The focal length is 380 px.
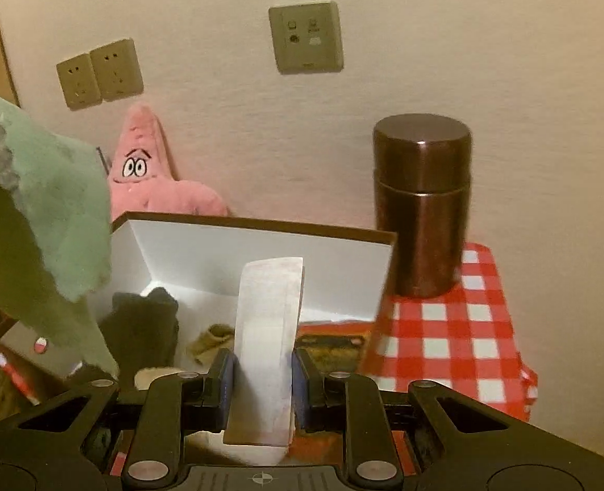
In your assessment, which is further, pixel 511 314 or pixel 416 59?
pixel 511 314

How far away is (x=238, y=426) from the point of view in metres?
0.12

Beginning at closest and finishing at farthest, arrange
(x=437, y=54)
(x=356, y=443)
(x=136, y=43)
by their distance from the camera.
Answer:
(x=356, y=443)
(x=437, y=54)
(x=136, y=43)

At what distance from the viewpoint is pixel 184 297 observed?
494 millimetres

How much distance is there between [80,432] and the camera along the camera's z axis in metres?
0.06

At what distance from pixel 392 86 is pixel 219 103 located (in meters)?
0.23

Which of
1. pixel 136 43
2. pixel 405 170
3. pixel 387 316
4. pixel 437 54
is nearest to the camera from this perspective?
pixel 387 316

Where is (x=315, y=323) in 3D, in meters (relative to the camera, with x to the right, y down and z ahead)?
(0.015, 0.085, 0.421)

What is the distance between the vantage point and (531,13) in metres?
0.35

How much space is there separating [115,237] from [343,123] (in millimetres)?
328

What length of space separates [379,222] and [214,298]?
226 millimetres

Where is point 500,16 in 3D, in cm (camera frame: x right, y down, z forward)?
(24.4, -27.3, 36.4)

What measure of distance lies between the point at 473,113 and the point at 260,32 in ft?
0.94

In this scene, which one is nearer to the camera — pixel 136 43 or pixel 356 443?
pixel 356 443

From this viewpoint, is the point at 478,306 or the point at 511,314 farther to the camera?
the point at 511,314

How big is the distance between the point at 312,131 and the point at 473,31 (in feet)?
0.83

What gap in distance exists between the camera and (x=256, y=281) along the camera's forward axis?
0.15m

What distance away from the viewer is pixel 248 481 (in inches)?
2.08

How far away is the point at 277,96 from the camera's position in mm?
491

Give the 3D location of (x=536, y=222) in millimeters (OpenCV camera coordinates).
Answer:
(341, -37, 491)

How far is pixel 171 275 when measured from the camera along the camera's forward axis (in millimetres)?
508

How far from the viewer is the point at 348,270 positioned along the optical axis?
40.0 cm

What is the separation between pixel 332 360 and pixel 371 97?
0.32 m
